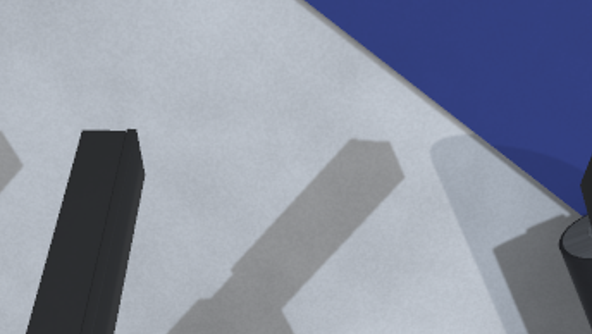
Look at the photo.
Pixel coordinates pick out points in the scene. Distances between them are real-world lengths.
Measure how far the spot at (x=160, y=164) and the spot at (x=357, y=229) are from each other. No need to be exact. The distance of the spot at (x=160, y=164) from the spot at (x=357, y=229) is about 5 cm.
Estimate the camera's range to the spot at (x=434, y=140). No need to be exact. As far as I can tell, the spot at (x=434, y=140) is 19 cm from the camera.
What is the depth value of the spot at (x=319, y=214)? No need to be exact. The estimated depth of the spot at (x=319, y=214) from the camera is 20 cm.
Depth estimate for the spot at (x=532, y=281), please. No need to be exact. In camera coordinates, the spot at (x=532, y=281) has a depth of 20 cm.
